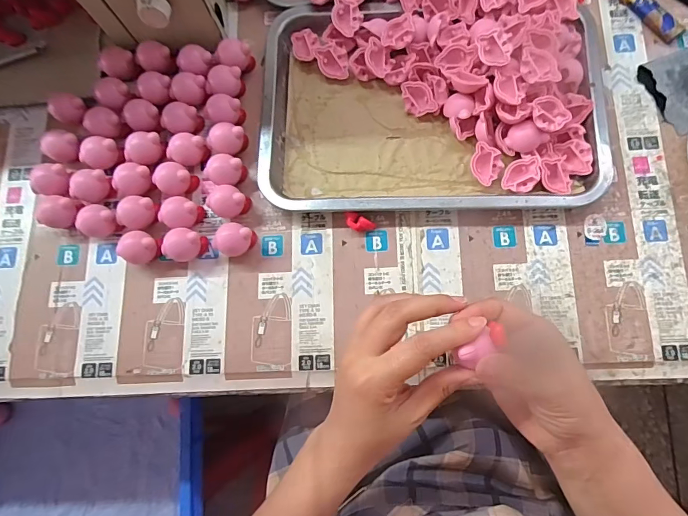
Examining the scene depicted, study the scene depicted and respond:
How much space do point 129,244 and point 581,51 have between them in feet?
1.45

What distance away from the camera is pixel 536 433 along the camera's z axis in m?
0.27

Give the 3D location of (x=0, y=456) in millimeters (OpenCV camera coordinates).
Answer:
(-507, 296, 645)

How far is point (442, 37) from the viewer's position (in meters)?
0.39

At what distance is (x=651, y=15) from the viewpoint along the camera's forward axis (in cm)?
38.2

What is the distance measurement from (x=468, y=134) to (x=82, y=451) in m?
0.69

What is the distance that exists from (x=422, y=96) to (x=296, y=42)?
0.14 metres

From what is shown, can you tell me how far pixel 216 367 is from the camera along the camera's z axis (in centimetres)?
36.8

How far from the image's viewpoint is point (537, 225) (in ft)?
1.18

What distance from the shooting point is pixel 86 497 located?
0.63 metres

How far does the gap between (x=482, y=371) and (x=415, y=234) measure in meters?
0.17

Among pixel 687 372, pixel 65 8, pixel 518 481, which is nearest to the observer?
pixel 687 372

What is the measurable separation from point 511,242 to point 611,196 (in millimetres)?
101

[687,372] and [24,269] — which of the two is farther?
[24,269]

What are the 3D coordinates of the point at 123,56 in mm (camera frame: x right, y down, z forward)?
(-208, -192, 419)

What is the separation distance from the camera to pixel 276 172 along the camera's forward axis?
392 millimetres

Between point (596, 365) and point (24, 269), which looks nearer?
point (596, 365)

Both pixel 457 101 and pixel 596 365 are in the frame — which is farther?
pixel 457 101

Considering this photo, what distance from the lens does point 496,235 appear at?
1.195 ft

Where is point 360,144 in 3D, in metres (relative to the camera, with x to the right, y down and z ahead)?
(0.017, -0.108, 0.398)

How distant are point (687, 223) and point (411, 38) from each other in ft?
0.98

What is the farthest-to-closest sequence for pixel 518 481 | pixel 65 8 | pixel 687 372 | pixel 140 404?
pixel 140 404
pixel 65 8
pixel 518 481
pixel 687 372

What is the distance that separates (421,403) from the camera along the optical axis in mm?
254
